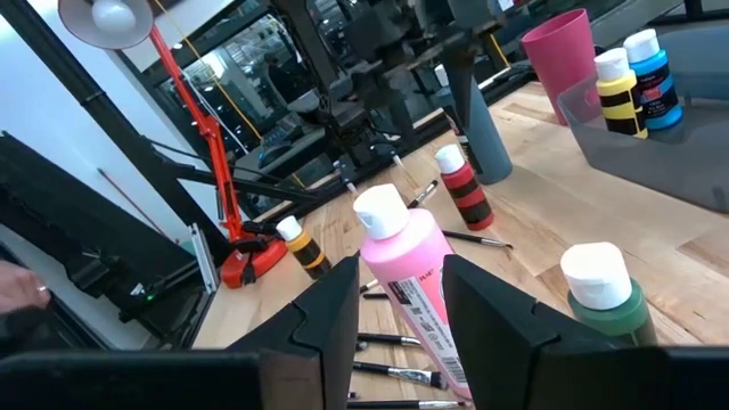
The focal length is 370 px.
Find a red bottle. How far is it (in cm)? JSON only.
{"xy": [457, 171], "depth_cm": 39.3}
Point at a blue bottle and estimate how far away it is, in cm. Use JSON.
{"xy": [662, 108], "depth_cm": 38.5}
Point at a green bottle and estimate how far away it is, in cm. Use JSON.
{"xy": [606, 297], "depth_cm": 16.8}
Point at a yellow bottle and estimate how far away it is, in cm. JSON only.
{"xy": [619, 91], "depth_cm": 38.0}
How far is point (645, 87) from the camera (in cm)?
37.9
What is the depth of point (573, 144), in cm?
46.6
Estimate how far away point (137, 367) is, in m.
0.03
